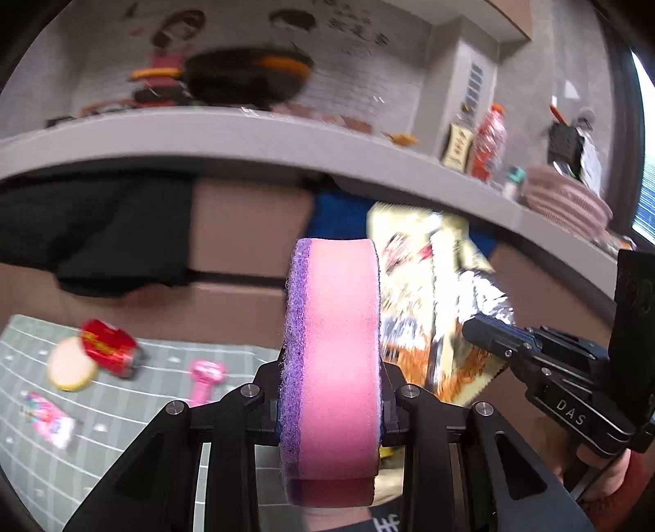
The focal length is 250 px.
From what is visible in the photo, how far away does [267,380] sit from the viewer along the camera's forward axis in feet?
0.270

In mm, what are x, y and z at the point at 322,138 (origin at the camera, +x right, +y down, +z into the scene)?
(-6, -152, 251)

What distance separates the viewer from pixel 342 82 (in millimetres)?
671

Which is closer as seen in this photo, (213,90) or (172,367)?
(172,367)

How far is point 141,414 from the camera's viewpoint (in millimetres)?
226

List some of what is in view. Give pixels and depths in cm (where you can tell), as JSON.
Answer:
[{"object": "round yellow sponge", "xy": [70, 364]}, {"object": "green counter", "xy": [135, 409], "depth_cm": 22.7}, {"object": "pink packet", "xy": [49, 418]}, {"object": "red can", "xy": [109, 348]}]

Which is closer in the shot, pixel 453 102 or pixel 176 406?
pixel 176 406

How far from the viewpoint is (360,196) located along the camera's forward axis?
1.071 ft

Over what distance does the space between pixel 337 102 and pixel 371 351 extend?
34.81 inches

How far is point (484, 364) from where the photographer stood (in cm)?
14.4

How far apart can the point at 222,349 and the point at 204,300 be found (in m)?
0.091

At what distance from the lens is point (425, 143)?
2.372ft

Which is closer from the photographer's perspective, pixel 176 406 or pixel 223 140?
pixel 176 406

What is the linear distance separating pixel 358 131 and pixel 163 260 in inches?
30.39

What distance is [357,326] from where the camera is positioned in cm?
6.9

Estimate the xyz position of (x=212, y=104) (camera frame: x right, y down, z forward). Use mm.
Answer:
(-245, -362, 403)

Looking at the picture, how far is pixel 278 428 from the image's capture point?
61mm

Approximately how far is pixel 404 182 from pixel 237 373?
14.12 inches
